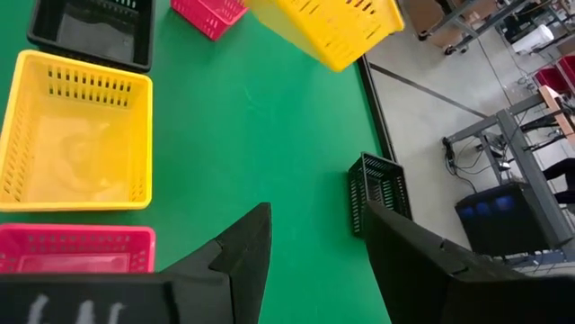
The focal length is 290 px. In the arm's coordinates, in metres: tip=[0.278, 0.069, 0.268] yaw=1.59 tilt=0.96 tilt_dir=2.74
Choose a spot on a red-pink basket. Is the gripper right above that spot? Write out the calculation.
Red-pink basket: pixel (77, 247)
Spot straight below the gripper: (174, 277)
Offset right in the picture ≈ -0.096 m
Offset up in the picture ≈ 0.018 m
Picture right, in the arm's axes = (cos(yaw), sin(yaw)) = (cos(1.59), sin(1.59)) = (-0.019, 1.000)
Picture up, in the arm's axes = (-sin(yaw), cos(yaw)) = (-1.000, -0.019)
Move = offset right × picture right + offset up × picture up = -0.096 × (-0.019, 1.000) + 0.018 × (-1.000, -0.019) = (-0.016, -0.096) m
New position = tip + move = (0.278, 0.069) + (-0.016, -0.096) = (0.262, -0.027) m
Distance to move = √((-0.016)² + (-0.096)²) = 0.097 m
Lined up (within 0.02 m)? 0.097 ≥ 0.02, so no
